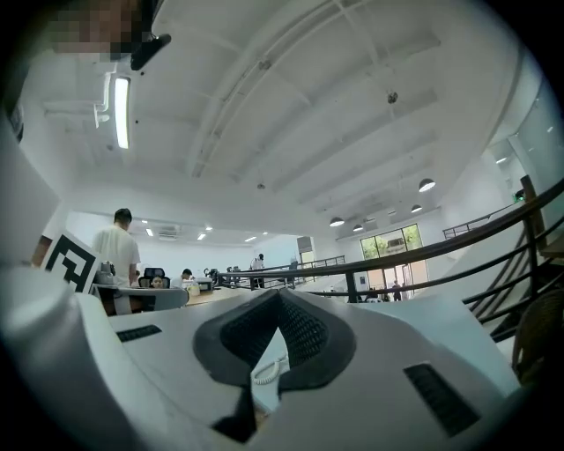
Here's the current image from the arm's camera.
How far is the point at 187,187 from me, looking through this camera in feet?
about 9.7 ft
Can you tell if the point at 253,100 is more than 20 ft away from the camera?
no
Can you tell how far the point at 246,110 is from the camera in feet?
about 6.6 ft
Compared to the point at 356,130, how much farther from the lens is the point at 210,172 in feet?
about 2.0 ft
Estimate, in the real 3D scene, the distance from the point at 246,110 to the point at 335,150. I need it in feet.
about 8.0 ft
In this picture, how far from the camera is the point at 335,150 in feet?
about 10.5 ft
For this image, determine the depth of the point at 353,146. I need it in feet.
about 10.4 ft
